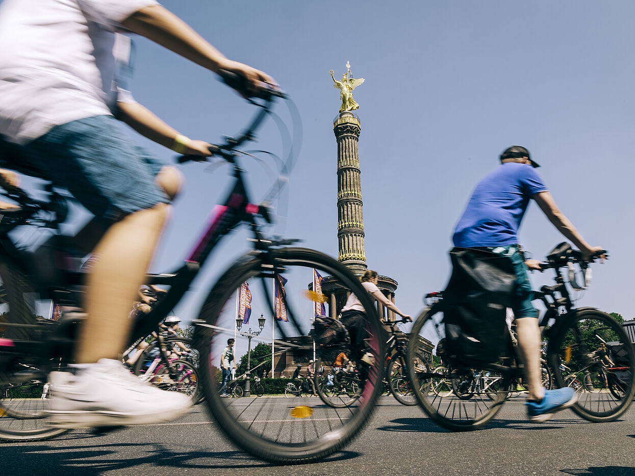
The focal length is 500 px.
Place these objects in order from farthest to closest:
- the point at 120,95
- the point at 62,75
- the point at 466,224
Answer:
the point at 466,224 → the point at 120,95 → the point at 62,75

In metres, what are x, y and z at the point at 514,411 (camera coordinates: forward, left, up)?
(4.82, -1.91, -1.68)

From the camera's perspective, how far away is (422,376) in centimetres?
315

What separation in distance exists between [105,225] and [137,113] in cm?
61

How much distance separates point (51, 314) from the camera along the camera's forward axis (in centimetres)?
155

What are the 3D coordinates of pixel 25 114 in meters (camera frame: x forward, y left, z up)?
(1.36, 0.79, 0.33)

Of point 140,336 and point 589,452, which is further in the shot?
point 589,452

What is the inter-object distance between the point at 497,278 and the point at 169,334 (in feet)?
5.80

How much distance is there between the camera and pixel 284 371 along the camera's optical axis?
231 cm

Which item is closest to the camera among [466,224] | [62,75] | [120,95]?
[62,75]

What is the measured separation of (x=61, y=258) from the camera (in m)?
1.62

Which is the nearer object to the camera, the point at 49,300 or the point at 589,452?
the point at 49,300

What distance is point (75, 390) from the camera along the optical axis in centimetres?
134

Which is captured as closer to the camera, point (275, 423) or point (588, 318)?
point (275, 423)

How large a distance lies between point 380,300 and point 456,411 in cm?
276

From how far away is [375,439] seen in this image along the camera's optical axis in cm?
262

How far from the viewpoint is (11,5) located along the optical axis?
143 cm

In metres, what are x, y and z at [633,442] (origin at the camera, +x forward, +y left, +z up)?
(2.37, -1.52, -0.98)

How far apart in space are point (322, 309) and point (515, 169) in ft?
5.20

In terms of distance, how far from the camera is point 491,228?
9.45ft

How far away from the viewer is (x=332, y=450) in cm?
188

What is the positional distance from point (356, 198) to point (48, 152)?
1668 inches

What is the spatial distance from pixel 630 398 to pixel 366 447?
2.29m
